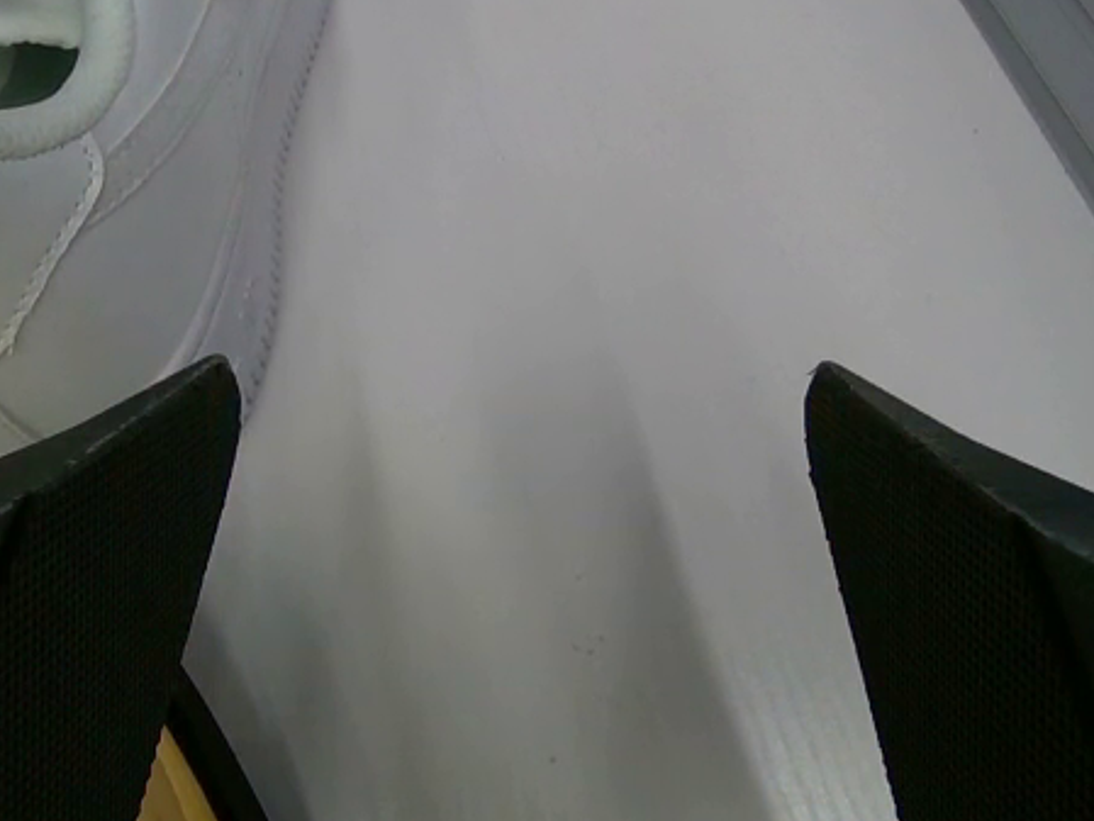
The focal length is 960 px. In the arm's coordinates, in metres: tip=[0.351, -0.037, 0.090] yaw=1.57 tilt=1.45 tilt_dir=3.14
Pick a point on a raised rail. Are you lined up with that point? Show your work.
Raised rail: at (1070, 13)
Spot straight below the gripper: (532, 533)
Offset right in the picture ≈ 0.181 m
Offset up in the picture ≈ 0.182 m
Picture right, in the arm's axes = (cos(yaw), sin(yaw)) = (cos(1.57), sin(1.57)) = (0.001, 1.000)
Picture up, in the arm's axes = (-sin(yaw), cos(yaw)) = (-1.000, 0.001)
Move = offset right × picture right + offset up × picture up = 0.181 × (0.001, 1.000) + 0.182 × (-1.000, 0.001) = (-0.182, 0.181) m
New position = tip + move = (0.351, -0.037) + (-0.182, 0.181) = (0.169, 0.144) m
Length of the move = √((-0.182)² + 0.181²) = 0.257 m
Lined up (within 0.02 m)? 0.257 ≥ 0.02, so no
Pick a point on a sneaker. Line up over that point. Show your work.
Sneaker: at (25, 132)
Spot straight below the gripper: (532, 533)
Offset right in the picture ≈ -0.075 m
Offset up in the picture ≈ 0.033 m
Picture right, in the arm's axes = (cos(yaw), sin(yaw)) = (cos(1.57), sin(1.57)) = (0.001, 1.000)
Picture up, in the arm's axes = (-sin(yaw), cos(yaw)) = (-1.000, 0.001)
Move = offset right × picture right + offset up × picture up = -0.075 × (0.001, 1.000) + 0.033 × (-1.000, 0.001) = (-0.033, -0.075) m
New position = tip + move = (0.351, -0.037) + (-0.033, -0.075) = (0.318, -0.112) m
Length of the move = √((-0.033)² + (-0.075)²) = 0.082 m
Lined up before the move (within 0.02 m)? 0.082 ≥ 0.02, so no
